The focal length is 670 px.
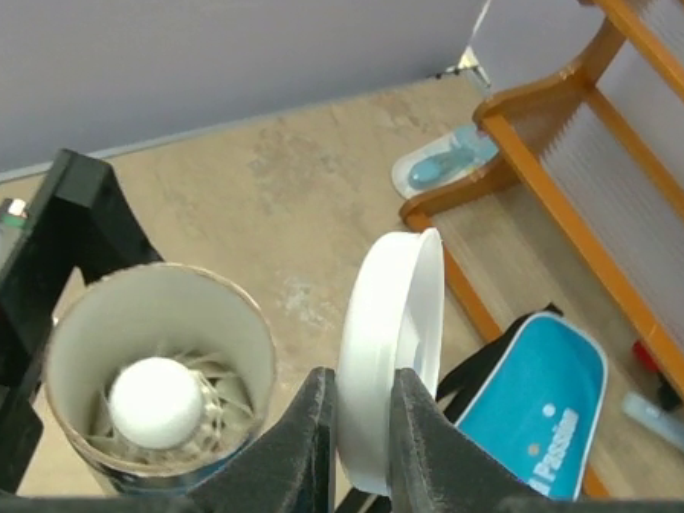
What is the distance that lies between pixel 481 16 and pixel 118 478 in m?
0.80

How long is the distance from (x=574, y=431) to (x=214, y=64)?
52.0cm

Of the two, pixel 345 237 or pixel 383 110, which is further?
pixel 383 110

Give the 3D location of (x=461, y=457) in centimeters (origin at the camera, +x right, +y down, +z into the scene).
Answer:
(1.7, 2.8, 8.9)

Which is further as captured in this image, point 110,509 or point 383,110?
point 383,110

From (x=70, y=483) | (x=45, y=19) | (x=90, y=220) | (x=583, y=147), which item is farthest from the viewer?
(x=583, y=147)

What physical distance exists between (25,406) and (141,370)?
96mm

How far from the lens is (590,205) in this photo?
0.72 meters

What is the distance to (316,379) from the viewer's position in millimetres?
130

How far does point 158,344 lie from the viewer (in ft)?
0.73

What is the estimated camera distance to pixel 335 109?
800mm

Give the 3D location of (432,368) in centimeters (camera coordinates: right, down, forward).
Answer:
(2.5, 3.1, 18.0)

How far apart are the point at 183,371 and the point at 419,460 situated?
0.12 meters

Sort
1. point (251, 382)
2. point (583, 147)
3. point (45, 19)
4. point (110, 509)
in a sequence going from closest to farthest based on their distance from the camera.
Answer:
point (110, 509) → point (251, 382) → point (45, 19) → point (583, 147)

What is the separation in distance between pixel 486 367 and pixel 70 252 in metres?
0.44

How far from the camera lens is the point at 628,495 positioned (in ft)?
1.99

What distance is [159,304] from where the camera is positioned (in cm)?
21.5

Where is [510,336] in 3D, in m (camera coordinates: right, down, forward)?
(0.161, 0.077, 0.622)

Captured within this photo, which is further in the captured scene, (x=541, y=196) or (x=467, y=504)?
(x=541, y=196)

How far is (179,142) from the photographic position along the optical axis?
2.402 feet

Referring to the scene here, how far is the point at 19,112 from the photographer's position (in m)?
0.67

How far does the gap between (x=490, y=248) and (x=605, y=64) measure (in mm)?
217

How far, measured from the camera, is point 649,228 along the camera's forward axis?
0.65 meters
